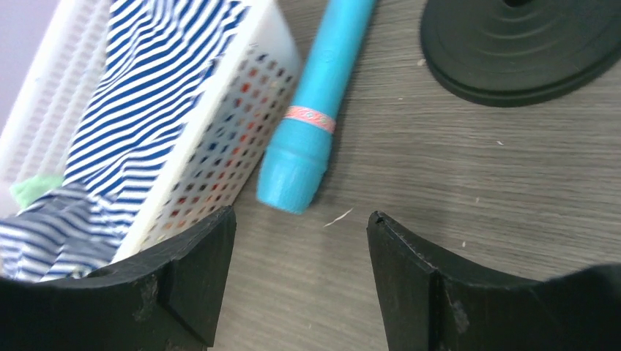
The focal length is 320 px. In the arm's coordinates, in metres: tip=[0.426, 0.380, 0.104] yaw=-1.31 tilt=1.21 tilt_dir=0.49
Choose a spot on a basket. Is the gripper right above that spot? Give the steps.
Basket: pixel (214, 156)
Spot straight below the gripper: (364, 233)
Offset right in the picture ≈ -0.075 m
Offset up in the picture ≈ 0.048 m
Picture right, in the arm's axes = (cos(yaw), sin(yaw)) = (cos(-1.31), sin(-1.31)) = (0.258, -0.966)
Picture up, in the arm's axes = (-sin(yaw), cos(yaw)) = (0.966, 0.258)
Move = offset right × picture right + offset up × picture up = -0.075 × (0.258, -0.966) + 0.048 × (0.966, 0.258) = (0.027, 0.085) m
Goal = tip + move = (0.426, 0.380) + (0.027, 0.085) = (0.453, 0.465) m
Distance to move = √(0.027² + 0.085²) = 0.089 m
Lined up (within 0.02 m)? 0.089 ≥ 0.02, so no
